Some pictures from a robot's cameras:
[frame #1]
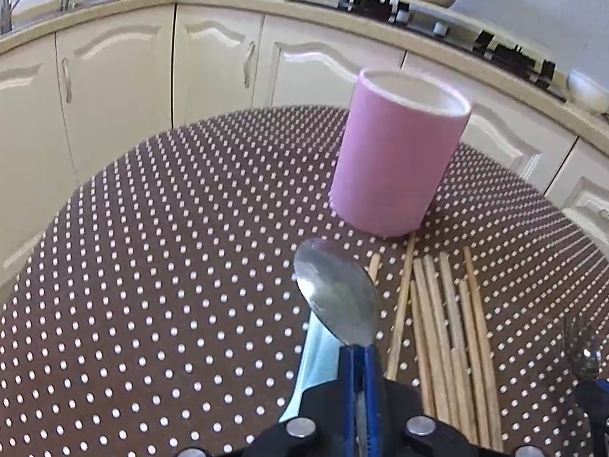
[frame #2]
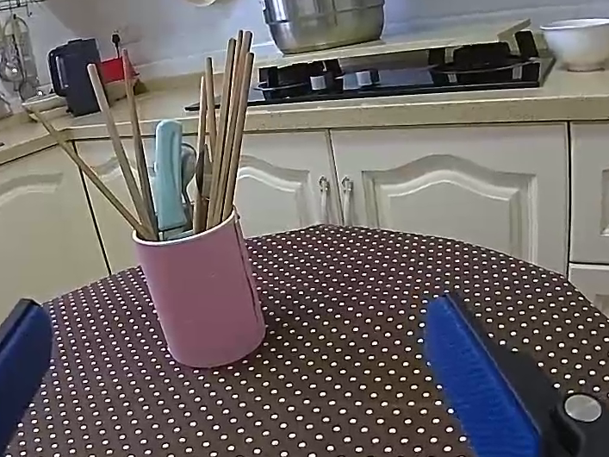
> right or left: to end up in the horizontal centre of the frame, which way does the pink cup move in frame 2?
right
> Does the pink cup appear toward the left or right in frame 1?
right
